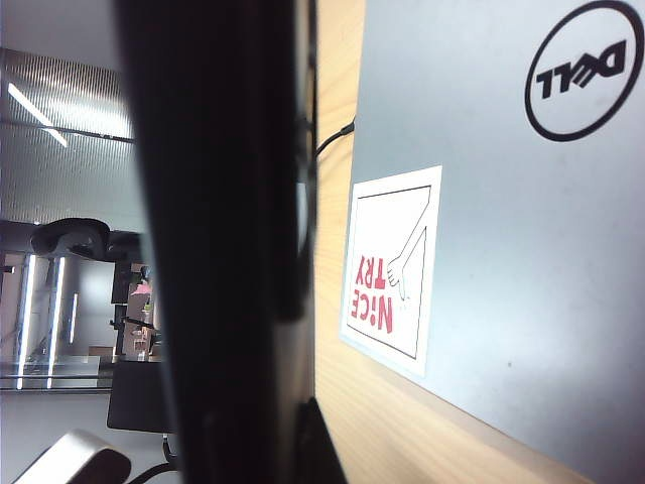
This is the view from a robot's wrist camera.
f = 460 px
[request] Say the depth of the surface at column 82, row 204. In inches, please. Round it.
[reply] 181 inches
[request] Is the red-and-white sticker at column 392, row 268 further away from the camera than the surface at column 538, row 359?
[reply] Yes
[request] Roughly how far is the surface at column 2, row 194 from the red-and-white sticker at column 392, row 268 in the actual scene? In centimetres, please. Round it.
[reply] 517 centimetres
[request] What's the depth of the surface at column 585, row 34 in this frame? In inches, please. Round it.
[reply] 5 inches
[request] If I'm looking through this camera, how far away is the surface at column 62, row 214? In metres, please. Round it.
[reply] 4.54 metres
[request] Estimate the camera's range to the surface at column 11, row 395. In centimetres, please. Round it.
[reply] 441 centimetres
